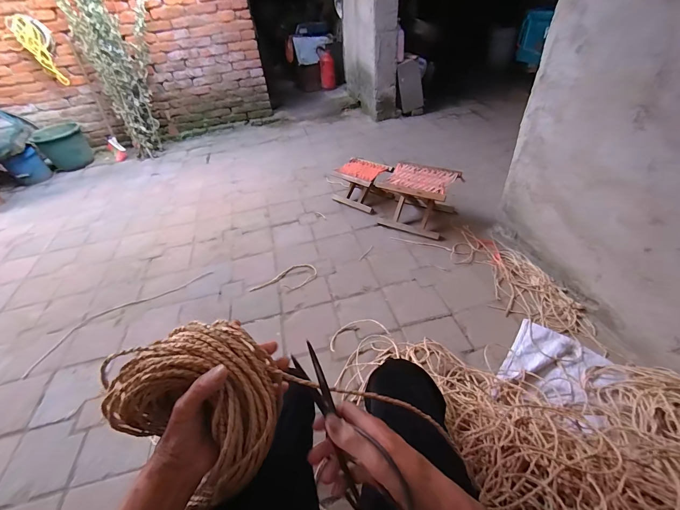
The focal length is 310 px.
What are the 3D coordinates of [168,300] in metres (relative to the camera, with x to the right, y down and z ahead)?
(-0.728, 0.196, 1.301)

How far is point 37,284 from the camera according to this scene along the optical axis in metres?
1.50

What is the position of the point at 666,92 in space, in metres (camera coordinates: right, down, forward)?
(0.773, -0.384, 0.725)

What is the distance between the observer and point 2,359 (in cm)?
118.2

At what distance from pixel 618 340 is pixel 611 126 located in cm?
68.8

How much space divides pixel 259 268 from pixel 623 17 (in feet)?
4.71

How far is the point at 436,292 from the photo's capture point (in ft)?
4.05

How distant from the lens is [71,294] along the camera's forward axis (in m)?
1.41

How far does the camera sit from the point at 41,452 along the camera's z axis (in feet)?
2.93

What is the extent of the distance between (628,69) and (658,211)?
1.254 feet

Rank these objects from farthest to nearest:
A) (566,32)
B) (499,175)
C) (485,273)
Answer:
1. (499,175)
2. (485,273)
3. (566,32)

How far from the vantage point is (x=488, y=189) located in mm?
1952

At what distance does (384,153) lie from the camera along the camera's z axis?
2311 mm

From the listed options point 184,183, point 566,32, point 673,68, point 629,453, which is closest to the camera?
point 673,68

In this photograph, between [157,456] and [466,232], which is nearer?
[157,456]

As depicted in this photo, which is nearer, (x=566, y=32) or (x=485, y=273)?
(x=566, y=32)

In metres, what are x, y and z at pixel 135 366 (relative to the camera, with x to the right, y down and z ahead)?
(-0.211, 0.115, 0.316)

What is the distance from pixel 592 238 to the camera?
3.305ft

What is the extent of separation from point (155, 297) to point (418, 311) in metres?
1.11

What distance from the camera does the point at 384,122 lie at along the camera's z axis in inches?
107.07

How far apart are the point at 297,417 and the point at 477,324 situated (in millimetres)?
887

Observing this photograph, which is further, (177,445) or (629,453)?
(629,453)

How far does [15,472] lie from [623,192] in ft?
6.25
